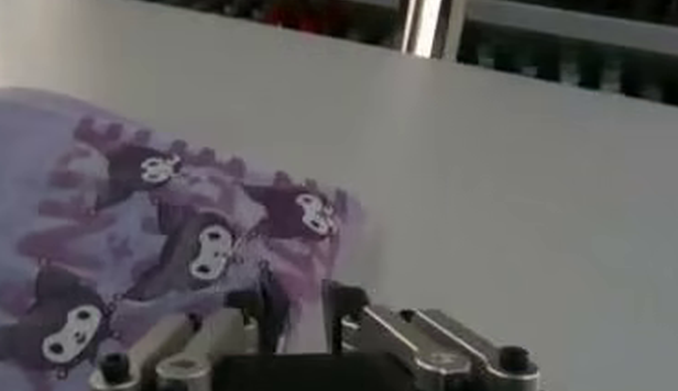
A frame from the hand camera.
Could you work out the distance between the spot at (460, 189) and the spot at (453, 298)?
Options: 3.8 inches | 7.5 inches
3.8 inches
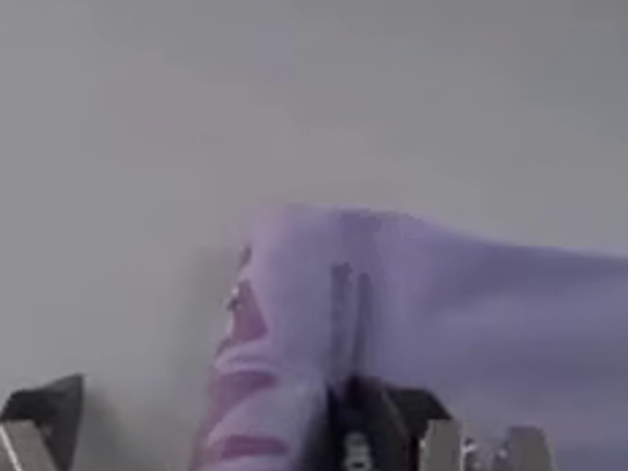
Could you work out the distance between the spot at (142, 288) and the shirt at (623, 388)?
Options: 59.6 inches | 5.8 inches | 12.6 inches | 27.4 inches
5.8 inches
